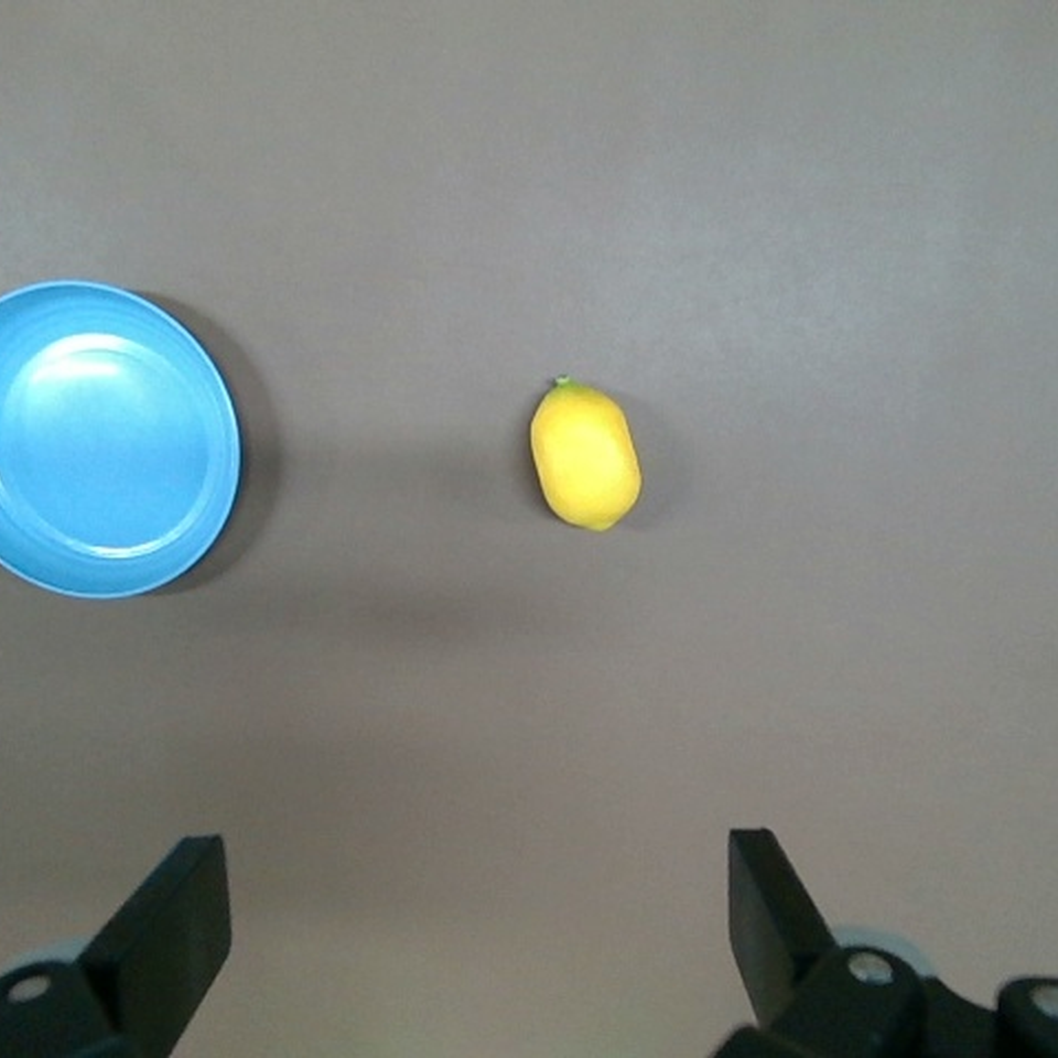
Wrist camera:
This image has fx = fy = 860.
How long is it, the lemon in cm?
approx. 9.1 cm

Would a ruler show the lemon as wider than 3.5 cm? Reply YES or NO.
YES

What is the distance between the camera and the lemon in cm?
approx. 47.2 cm

